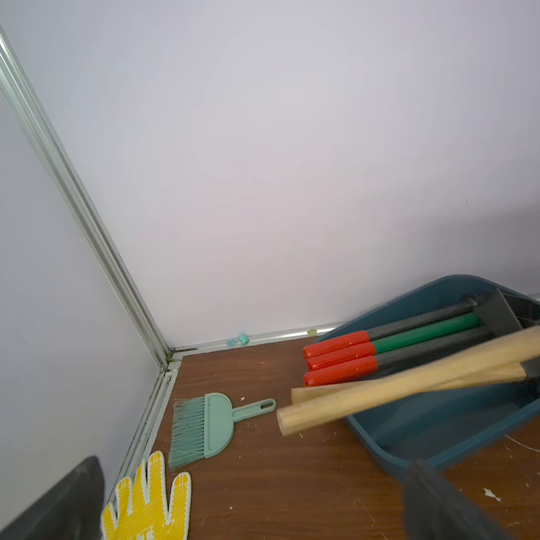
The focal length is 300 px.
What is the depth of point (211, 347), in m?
0.705
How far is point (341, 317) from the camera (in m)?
0.657
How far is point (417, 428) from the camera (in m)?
0.435
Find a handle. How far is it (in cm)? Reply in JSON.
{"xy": [534, 342], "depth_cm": 34.2}
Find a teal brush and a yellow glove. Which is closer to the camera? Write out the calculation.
Teal brush: at (204, 417), depth ≈ 54.1 cm
Yellow glove: at (144, 522), depth ≈ 43.0 cm
Comparison: 43.0 < 54.1
Closer: yellow glove
